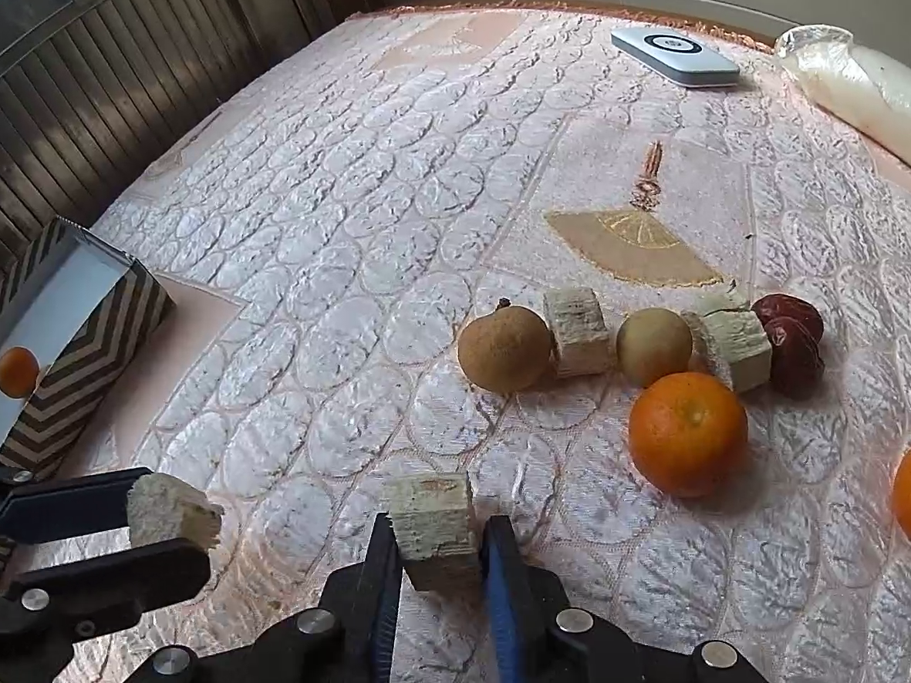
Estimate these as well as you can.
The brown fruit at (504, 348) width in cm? 2.8 centimeters
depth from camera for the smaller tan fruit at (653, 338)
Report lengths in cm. 12.7 centimeters
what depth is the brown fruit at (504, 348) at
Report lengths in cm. 13.7 centimeters
